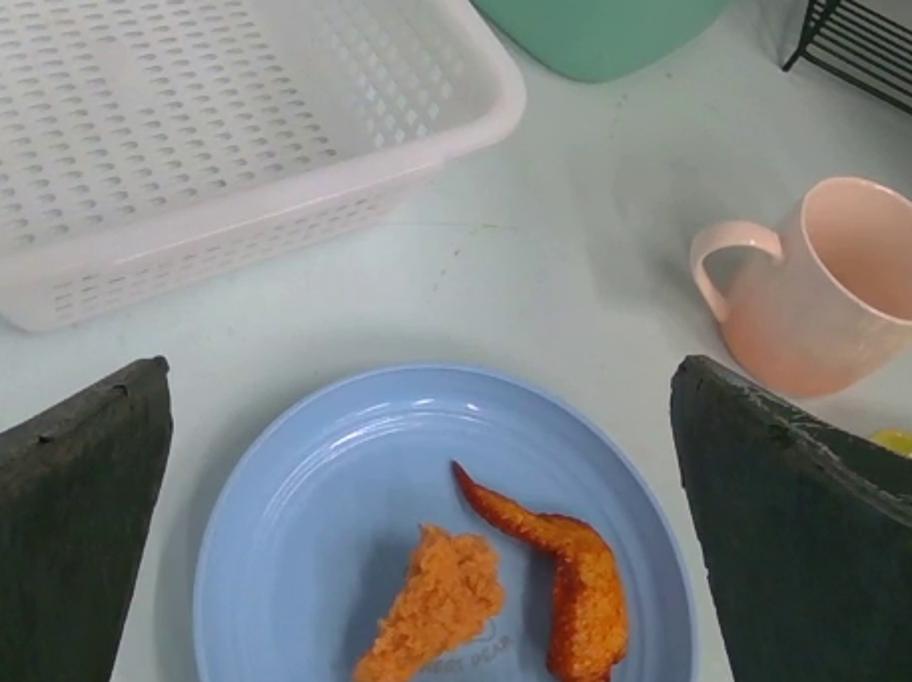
Sideways bump of the mug with the gripper: trailing edge is left or right, camera view?
Options: left | right
left
Is the mug inside a full-height crop that spans from the image's right edge to the gripper?
Options: yes | no
yes
